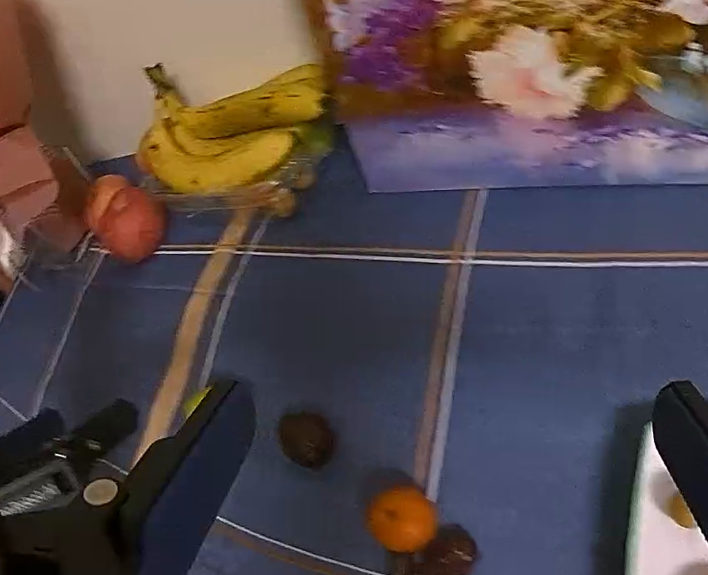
Does the dark fruit at (436, 574) sit beyond the 420 millimetres mark from the camera? (yes/no) Answer: no
Which is at a greater distance from the camera, the surface at (132, 314) or the surface at (410, 10)? Answer: the surface at (132, 314)
closest to cam between the brown fruit at (307, 439) and the surface at (304, 330)? Answer: the brown fruit at (307, 439)
Which is farther from the spot the photo was taken from, the surface at (666, 206) or the surface at (678, 53)? Answer: the surface at (666, 206)
